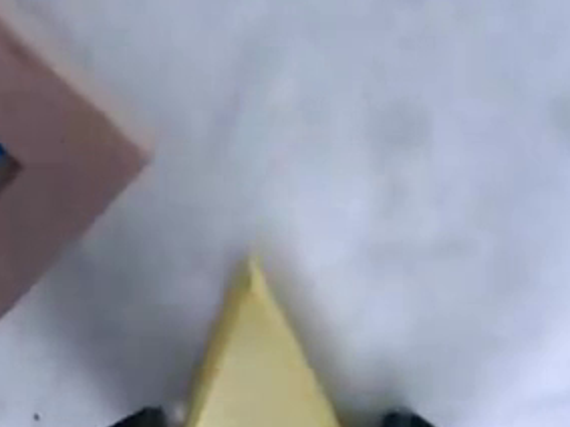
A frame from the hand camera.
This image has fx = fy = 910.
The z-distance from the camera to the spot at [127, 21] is 10.8 centimetres.
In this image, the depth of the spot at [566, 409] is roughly 13.4 centimetres.
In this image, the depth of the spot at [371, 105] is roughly 11.5 centimetres.
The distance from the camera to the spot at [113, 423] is 12.8 centimetres.
